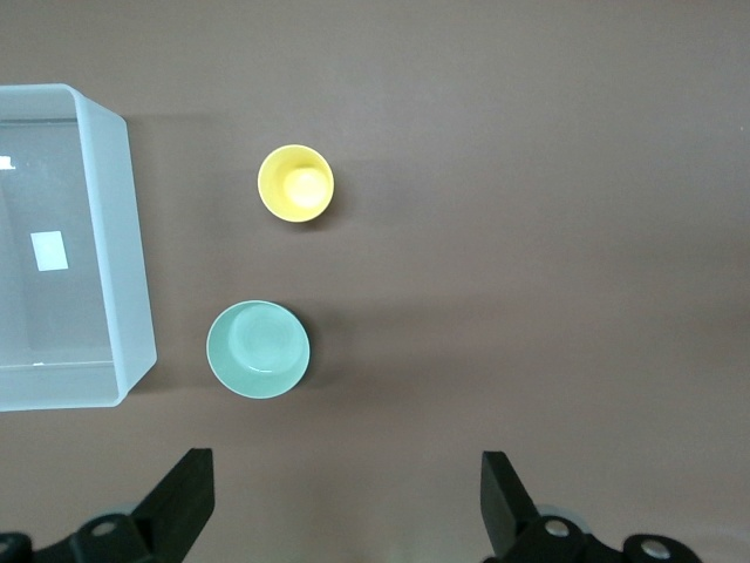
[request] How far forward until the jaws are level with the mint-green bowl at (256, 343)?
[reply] roughly 410 mm
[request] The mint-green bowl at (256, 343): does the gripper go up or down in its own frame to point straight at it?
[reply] down
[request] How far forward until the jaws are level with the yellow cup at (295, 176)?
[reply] roughly 383 mm
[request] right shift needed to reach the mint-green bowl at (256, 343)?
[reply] no
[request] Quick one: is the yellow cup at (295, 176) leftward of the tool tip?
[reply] yes
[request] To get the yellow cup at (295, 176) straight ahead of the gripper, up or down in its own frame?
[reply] up
